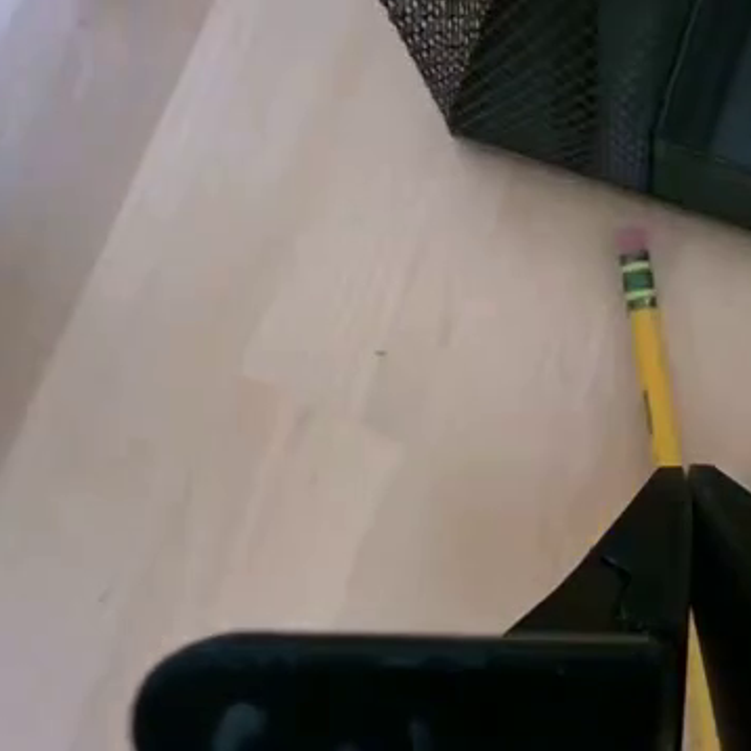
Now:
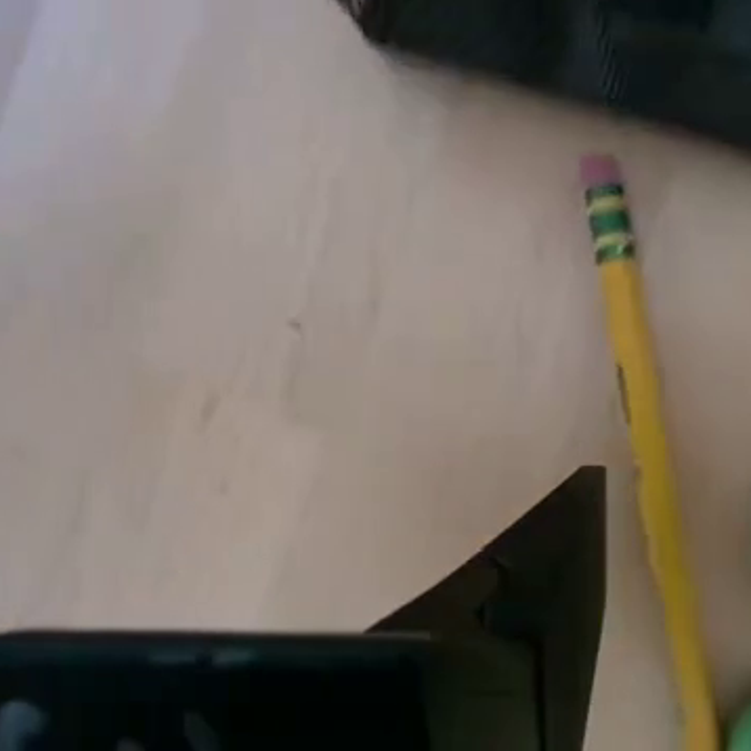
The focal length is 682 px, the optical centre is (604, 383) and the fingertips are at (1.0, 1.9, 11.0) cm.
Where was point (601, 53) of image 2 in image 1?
[632, 156]
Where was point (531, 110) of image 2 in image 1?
[575, 190]
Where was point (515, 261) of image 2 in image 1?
[560, 306]
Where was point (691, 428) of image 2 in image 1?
[695, 436]
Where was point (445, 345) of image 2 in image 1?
[503, 370]
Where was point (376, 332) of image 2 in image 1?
[447, 360]
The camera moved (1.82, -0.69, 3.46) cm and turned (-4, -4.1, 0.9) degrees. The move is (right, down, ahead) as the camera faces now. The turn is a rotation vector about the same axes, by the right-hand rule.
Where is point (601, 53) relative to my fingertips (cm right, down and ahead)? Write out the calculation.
Same point in image 1: (632, 156)
Lens distortion: small
With the camera's turn undone = (632, 156) rotated by (4, 4.1, -0.9) degrees = (678, 100)
Disparity in x = 678 − 601 = 77 px
Pixels from centre = 678 − 604 = 74 px
Depth = (focal length × move right − pixels from centre × move ahead) / disparity = (682 × 1.82 − 74 × 3.46) / 77 = (1241.24 − 256.04) / 77 = 985.2 / 77 = 12.8 cm
Right of the camera = (x − centre x) × depth / focal length = (601 − 604) × 12.8 / 682 = -0.1 cm
Down from the camera = (y − centre y) × depth / focal length = (53 − 383) × 12.8 / 682 = -6.2 cm
From the fingertips = (right, down, depth) − fingertips = (-0.1, -6.2, 12.8) − (1.0, 1.9, 11.0) = (-1.1, -8.1, 1.8) cm
If I closed now, would that point be between the fingertips? no
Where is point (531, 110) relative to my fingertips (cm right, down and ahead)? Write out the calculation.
Same point in image 1: (575, 190)
Lens distortion: small
With the camera's turn undone = (575, 190) rotated by (4, 4.1, -0.9) degrees = (620, 138)
Disparity in x = 620 − 531 = 89 px
Pixels from centre = 620 − 604 = 16 px
Depth = (focal length × move right − pixels from centre × move ahead) / disparity = (682 × 1.82 − 16 × 3.46) / 89 = (1241.24 − 55.36) / 89 = 1185.88 / 89 = 13.3 cm
Right of the camera = (x − centre x) × depth / focal length = (531 − 604) × 13.3 / 682 = -1.4 cm
Down from the camera = (y − centre y) × depth / focal length = (110 − 383) × 13.3 / 682 = -5.3 cm
From the fingertips = (right, down, depth) − fingertips = (-1.4, -5.3, 13.3) − (1.0, 1.9, 11.0) = (-2.4, -7.2, 2.3) cm
If I closed now, would that point be between the fingertips? no
